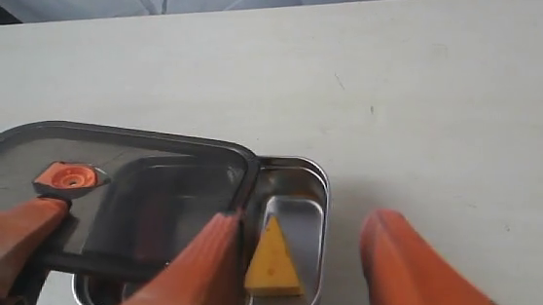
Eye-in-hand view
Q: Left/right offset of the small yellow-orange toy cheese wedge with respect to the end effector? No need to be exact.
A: left 3 cm
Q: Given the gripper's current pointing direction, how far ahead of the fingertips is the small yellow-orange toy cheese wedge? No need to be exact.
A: around 24 cm
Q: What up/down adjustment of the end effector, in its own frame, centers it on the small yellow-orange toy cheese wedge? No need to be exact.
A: down 20 cm
